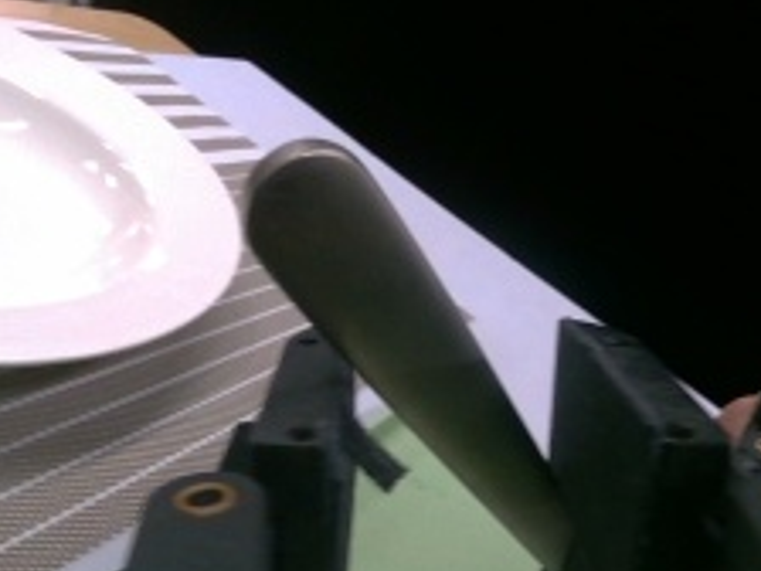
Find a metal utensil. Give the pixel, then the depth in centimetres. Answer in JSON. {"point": [409, 365], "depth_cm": 8}
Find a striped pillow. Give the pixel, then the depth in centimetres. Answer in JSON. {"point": null, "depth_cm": null}
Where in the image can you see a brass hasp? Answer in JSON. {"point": null}
